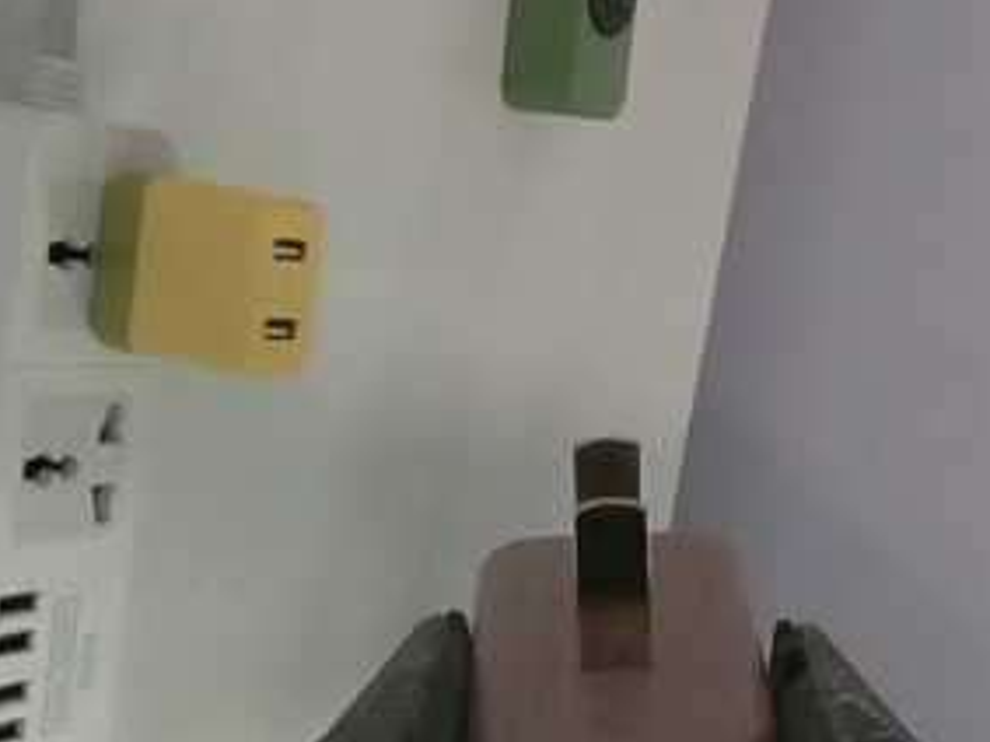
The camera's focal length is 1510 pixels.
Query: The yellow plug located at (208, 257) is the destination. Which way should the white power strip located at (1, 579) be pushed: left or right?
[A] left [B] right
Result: [B]
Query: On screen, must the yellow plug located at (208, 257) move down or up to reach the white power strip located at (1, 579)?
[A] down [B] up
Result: [A]
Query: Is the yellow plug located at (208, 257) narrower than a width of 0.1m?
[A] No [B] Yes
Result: [B]
